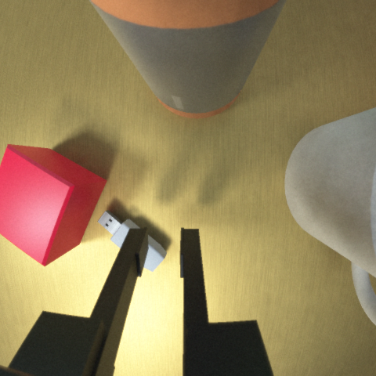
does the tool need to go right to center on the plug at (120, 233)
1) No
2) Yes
1
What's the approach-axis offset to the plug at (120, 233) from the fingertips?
15 mm.
